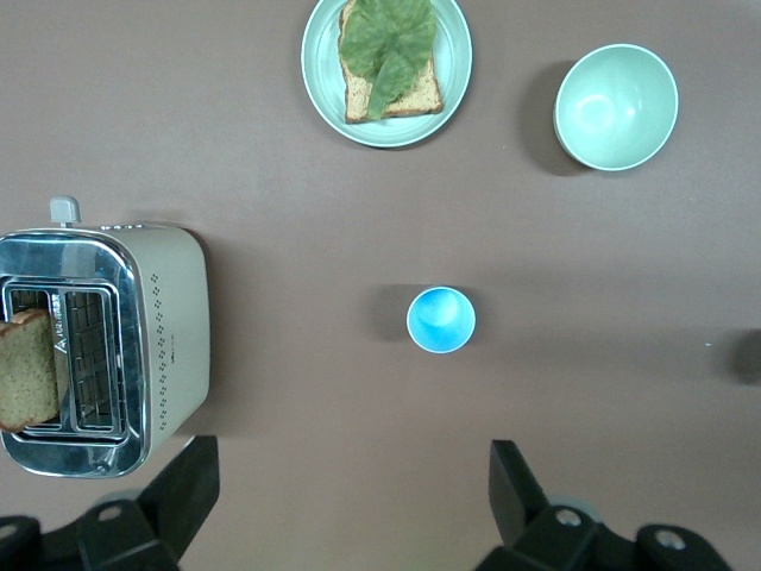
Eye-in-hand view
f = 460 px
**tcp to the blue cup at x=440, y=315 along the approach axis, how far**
435 millimetres.

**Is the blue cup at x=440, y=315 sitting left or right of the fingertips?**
Right.

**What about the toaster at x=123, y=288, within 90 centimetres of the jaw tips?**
Yes.

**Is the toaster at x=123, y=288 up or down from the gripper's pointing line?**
Up.

